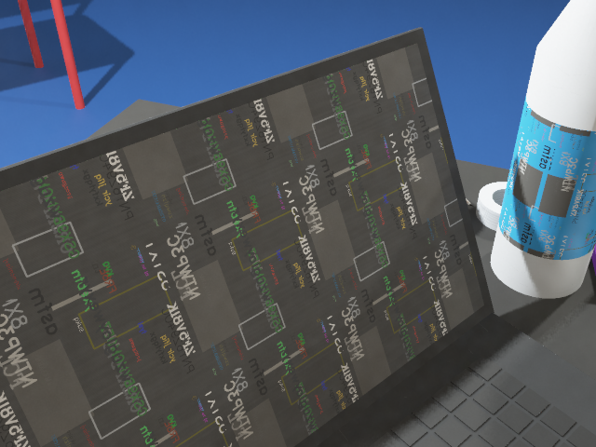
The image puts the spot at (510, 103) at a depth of 211.1 cm.
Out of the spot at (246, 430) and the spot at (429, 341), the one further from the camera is the spot at (429, 341).
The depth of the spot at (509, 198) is 49.1 cm.
